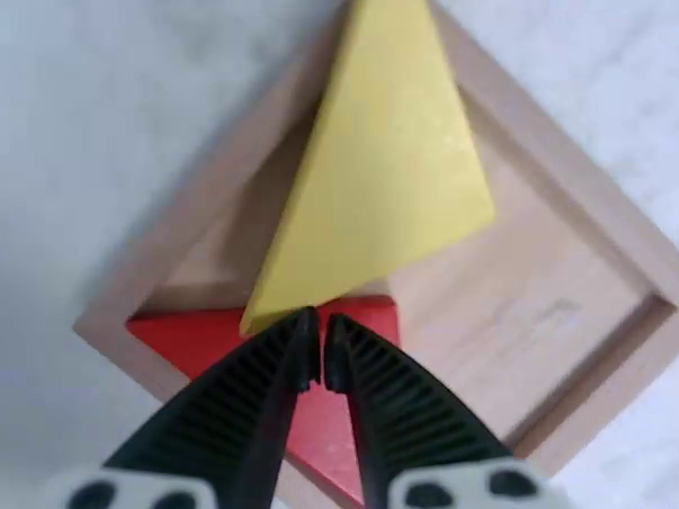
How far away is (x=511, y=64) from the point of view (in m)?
0.129

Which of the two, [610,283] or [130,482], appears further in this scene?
[610,283]

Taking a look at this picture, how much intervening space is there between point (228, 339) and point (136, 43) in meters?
0.077

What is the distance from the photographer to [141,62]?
125mm

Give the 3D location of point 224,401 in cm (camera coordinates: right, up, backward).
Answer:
(-2.2, -2.8, -9.6)

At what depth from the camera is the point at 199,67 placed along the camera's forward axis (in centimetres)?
12.5

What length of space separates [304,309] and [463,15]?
8.3 cm

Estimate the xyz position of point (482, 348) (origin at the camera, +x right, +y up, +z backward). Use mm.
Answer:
(40, -27, -143)

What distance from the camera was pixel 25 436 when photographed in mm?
141

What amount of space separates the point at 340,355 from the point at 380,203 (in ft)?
0.124

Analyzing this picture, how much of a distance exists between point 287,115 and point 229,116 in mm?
15

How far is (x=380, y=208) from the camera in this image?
12.4cm

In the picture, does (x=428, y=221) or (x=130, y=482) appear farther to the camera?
(x=428, y=221)

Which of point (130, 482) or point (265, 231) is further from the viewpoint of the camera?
point (265, 231)

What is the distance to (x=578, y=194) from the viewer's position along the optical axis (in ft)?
0.434

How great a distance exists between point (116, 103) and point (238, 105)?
0.029 m

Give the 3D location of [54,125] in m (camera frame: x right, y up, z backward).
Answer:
(-0.070, 0.032, -0.126)

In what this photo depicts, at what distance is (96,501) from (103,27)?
105 mm

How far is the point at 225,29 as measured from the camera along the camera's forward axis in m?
0.124

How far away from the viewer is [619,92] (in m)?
0.131

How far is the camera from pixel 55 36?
0.123m
